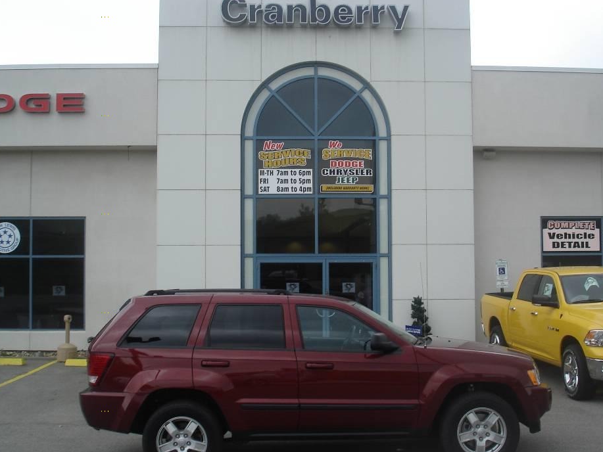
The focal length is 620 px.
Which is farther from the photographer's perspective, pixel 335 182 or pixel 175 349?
pixel 335 182

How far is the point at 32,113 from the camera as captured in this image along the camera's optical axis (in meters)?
14.2

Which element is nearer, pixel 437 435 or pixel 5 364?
pixel 437 435

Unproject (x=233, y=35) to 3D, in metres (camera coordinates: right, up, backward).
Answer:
(-1.53, 4.26, -13.99)

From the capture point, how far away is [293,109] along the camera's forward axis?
14.0m

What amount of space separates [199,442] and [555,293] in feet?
21.7

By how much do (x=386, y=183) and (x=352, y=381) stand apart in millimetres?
8407

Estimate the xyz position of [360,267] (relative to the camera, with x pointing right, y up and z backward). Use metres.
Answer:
(1.32, -0.93, -13.79)

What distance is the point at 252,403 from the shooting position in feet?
19.3

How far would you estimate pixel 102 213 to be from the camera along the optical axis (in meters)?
14.7

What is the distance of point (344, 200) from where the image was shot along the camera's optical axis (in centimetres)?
1382

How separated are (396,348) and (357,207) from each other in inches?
314

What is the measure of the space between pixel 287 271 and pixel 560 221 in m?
6.73

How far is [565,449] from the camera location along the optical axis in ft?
22.3

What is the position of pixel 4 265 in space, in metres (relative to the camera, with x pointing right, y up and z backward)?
(-6.96, -0.93, -14.59)

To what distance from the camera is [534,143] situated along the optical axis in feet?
47.0

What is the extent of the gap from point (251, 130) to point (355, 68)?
2723mm

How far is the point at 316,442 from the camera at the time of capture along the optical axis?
287 inches

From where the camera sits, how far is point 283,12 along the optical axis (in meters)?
13.9

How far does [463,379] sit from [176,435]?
9.23ft

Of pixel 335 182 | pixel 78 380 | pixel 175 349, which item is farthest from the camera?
pixel 335 182

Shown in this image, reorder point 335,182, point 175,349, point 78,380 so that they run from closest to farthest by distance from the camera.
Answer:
point 175,349, point 78,380, point 335,182

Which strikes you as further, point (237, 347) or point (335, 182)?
point (335, 182)
